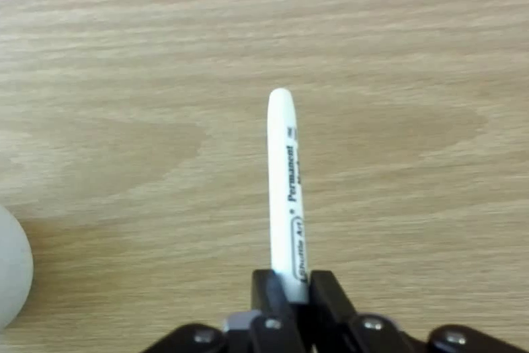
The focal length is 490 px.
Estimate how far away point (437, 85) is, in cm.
22.0
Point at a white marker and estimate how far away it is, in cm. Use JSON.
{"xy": [286, 181], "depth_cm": 17.6}
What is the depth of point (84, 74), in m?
0.25
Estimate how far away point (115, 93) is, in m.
0.25
